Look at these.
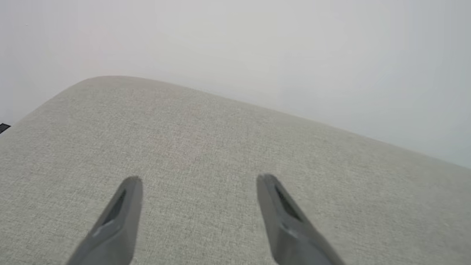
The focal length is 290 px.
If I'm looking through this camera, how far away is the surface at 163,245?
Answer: 194 mm.
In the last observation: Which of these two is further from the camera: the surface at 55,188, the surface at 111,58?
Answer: The surface at 111,58.
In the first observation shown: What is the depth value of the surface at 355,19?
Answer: 457 mm.
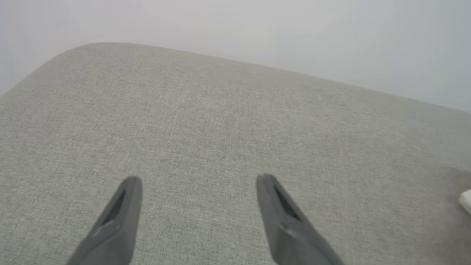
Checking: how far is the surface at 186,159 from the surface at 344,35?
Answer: 424 mm.
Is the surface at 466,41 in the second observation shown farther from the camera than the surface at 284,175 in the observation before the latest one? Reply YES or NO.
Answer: YES.
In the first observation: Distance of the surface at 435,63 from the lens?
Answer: 485 mm.
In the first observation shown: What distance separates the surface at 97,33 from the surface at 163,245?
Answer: 433 mm.
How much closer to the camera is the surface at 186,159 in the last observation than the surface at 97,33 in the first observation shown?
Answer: 249 mm.
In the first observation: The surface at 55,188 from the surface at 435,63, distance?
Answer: 554 mm.
